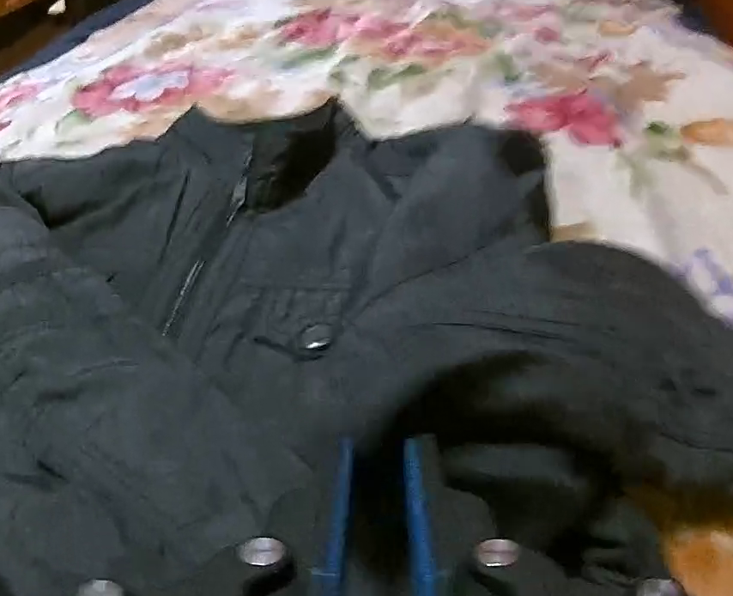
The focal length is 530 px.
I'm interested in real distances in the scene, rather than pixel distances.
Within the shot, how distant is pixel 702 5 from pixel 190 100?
4.294 ft

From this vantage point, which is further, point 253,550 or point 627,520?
point 627,520

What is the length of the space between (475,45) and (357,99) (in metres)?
0.262

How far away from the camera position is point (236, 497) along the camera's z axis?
18.5 cm

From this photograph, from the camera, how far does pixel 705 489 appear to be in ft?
0.554

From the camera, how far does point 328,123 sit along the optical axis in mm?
429

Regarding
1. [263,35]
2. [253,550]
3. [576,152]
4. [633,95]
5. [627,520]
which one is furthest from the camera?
[263,35]

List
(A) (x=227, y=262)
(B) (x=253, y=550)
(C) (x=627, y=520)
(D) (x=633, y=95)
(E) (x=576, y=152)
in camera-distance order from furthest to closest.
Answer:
(D) (x=633, y=95)
(E) (x=576, y=152)
(A) (x=227, y=262)
(C) (x=627, y=520)
(B) (x=253, y=550)

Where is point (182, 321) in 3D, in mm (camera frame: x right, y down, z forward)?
(-100, 12, 287)

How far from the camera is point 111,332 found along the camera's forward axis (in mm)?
244

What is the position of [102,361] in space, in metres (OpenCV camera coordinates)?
(-0.121, 0.028, 0.229)

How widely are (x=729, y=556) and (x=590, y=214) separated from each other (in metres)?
0.257

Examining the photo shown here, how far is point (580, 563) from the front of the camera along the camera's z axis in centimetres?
16.8

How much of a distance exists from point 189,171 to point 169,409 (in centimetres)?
24.6

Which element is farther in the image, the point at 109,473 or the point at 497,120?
the point at 497,120

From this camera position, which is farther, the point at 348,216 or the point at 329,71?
the point at 329,71

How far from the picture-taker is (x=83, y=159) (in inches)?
15.75

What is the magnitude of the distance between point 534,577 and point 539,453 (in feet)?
0.293

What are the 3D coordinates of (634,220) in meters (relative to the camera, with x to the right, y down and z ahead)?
(0.193, -0.058, 0.361)

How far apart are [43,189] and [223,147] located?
0.151 m

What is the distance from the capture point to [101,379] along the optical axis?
0.222 m

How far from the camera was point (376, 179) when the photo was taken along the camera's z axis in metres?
0.372

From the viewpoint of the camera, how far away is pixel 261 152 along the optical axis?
39.4 cm
